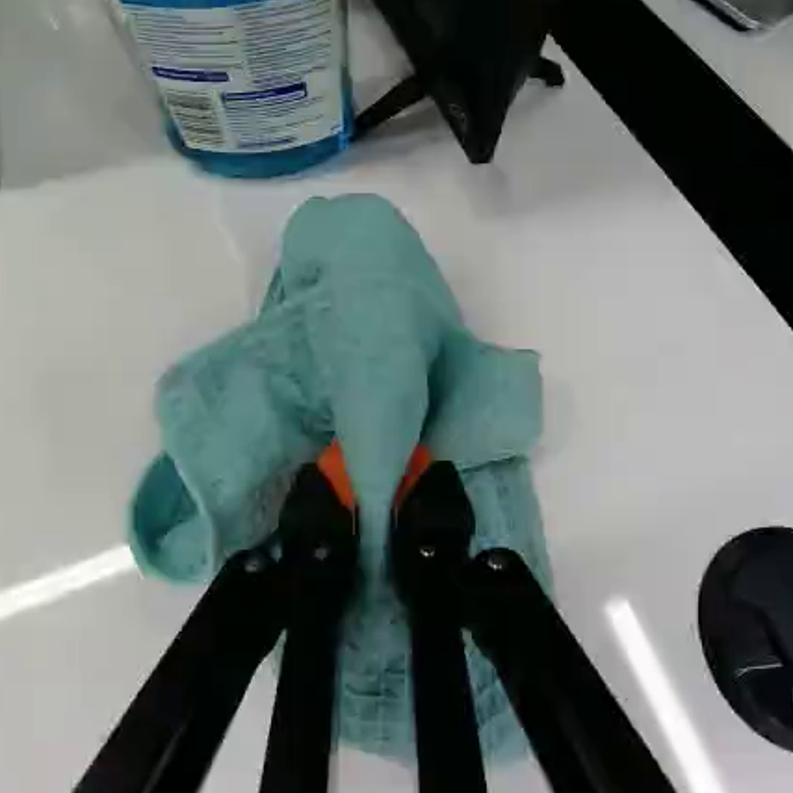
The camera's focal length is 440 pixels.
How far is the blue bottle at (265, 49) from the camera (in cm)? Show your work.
True size ≈ 9.5 cm
Edge pixels: (146, 61), (345, 41)
Size in pixels = √((345 - 146)² + (61 - 41)²) = 200 px
Distance = focal length × true size / size in pixels = 440 × 9.5 / 200 = 20.9 cm
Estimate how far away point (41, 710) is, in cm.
17.2
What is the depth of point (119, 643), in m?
0.182
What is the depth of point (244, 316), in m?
0.240
